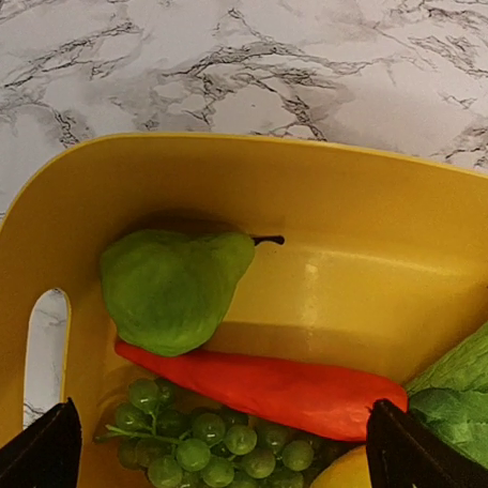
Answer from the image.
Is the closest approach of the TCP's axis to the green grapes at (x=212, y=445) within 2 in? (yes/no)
No
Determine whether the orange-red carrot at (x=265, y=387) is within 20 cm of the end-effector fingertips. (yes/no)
Yes
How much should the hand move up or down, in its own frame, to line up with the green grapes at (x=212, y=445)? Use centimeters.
Down 9 cm
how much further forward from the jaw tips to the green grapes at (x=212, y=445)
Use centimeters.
5 cm
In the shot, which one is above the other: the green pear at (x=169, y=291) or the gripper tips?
The green pear at (x=169, y=291)
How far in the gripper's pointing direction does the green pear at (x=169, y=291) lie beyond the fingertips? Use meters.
0.07 m
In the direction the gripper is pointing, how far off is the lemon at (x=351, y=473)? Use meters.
0.02 m
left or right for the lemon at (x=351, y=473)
Right
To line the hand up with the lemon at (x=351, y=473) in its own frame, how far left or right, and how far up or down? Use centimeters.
Right 7 cm; down 8 cm
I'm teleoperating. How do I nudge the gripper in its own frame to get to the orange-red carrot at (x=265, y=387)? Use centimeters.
Right 2 cm; down 6 cm; forward 7 cm
